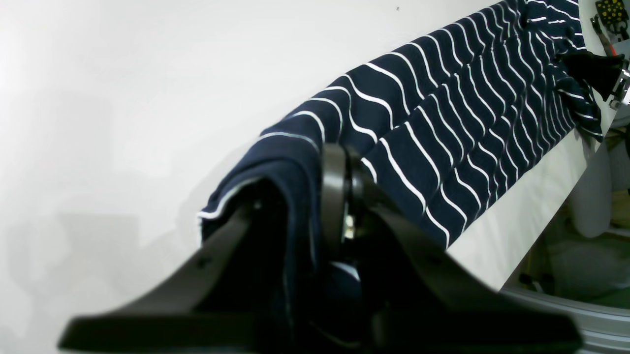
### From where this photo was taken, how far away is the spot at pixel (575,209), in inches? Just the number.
43.5

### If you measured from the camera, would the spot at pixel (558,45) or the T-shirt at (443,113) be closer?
T-shirt at (443,113)

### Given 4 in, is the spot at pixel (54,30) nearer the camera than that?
no

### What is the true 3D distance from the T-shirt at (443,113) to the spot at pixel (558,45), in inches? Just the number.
12.0

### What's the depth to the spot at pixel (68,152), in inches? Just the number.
5.5

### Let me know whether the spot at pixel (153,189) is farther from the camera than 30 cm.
no

